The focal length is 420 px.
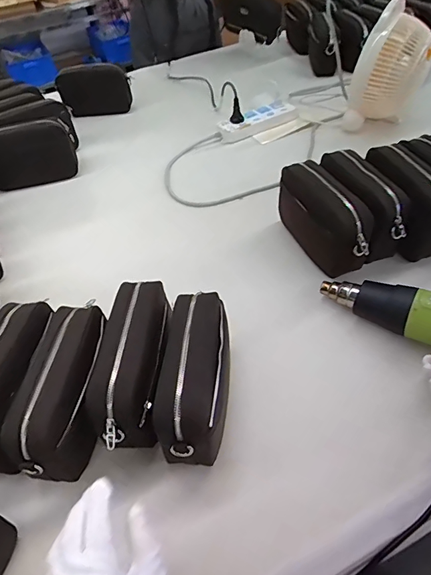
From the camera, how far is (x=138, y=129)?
1.067 metres

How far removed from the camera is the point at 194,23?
1284 millimetres

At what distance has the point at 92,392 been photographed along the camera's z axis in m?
0.444

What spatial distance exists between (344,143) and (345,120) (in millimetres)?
53

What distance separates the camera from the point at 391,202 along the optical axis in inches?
24.53

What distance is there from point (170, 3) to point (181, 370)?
122.0 cm

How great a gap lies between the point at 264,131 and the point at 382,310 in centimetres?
57.3

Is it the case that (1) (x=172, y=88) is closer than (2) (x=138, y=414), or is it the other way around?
(2) (x=138, y=414)

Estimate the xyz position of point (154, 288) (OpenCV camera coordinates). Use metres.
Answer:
(-0.079, 0.001, 0.541)

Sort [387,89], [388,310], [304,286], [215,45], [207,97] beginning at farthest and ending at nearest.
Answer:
1. [215,45]
2. [207,97]
3. [387,89]
4. [304,286]
5. [388,310]

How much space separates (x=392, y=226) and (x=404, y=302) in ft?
0.396

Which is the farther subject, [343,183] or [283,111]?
[283,111]

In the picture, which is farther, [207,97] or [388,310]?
[207,97]

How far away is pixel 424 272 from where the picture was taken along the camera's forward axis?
679 mm

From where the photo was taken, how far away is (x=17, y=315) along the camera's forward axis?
53.5 cm

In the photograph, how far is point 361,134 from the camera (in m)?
0.995

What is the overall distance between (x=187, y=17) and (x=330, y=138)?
64.3cm

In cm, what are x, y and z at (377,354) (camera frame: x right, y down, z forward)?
(23.1, 9.6, 59.7)

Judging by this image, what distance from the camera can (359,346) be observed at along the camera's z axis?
1.999 feet

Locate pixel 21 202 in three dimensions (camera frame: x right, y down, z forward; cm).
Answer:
(-39.7, -17.3, 85.1)

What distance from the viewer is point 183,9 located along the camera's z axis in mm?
1252

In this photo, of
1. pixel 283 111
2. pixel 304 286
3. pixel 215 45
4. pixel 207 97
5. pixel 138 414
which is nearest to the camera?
pixel 138 414

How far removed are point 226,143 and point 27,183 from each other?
0.453m
